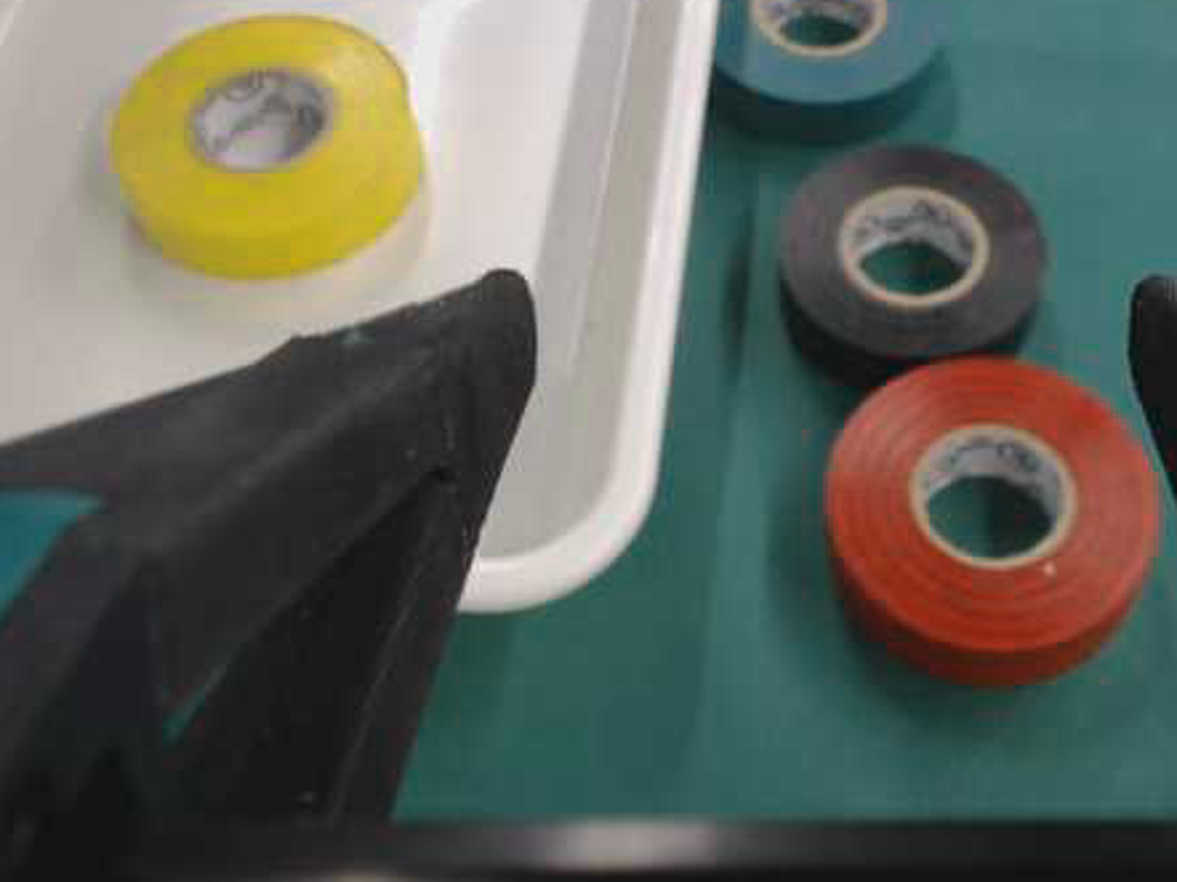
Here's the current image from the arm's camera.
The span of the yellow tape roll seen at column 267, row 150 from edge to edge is 7.0 cm.
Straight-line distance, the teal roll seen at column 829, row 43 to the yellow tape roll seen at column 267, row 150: 15.5 cm.
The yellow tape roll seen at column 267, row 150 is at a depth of 44.4 cm.
